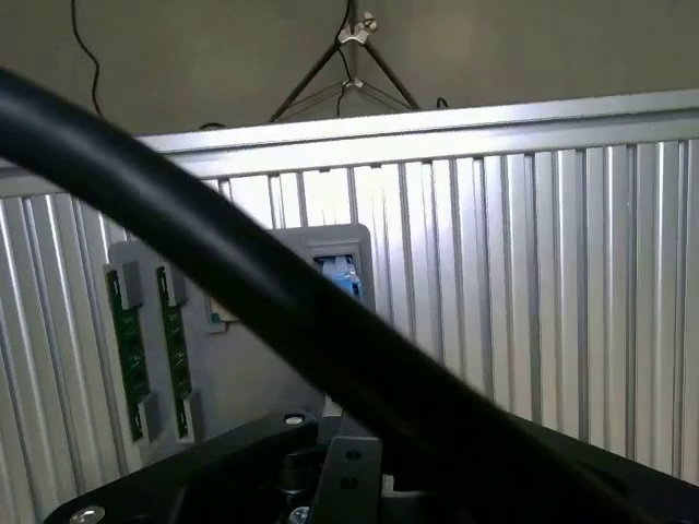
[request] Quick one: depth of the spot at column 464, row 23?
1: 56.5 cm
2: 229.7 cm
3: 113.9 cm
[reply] 3
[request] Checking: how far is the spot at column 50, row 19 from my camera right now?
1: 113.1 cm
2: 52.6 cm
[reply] 1
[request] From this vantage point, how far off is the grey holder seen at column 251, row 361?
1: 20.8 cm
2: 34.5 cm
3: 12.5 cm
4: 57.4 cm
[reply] 2
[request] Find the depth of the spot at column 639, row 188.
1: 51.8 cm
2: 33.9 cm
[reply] 2
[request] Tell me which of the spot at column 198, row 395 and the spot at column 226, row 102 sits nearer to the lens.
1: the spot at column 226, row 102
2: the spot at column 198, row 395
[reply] 2
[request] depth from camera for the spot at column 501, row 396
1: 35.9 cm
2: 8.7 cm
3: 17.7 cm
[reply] 1
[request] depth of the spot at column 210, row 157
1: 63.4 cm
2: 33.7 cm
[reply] 2
